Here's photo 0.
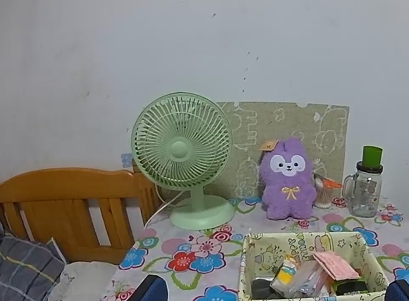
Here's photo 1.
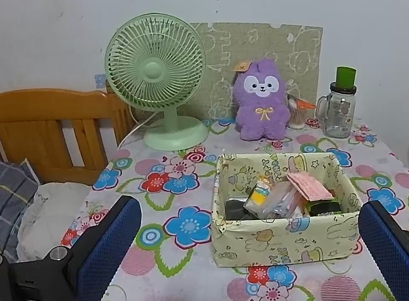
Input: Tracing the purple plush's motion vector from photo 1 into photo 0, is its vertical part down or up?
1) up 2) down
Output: 2)
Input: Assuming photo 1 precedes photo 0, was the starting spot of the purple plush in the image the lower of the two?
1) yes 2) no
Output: 2)
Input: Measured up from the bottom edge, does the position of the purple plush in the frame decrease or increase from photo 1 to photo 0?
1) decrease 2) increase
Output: 1)
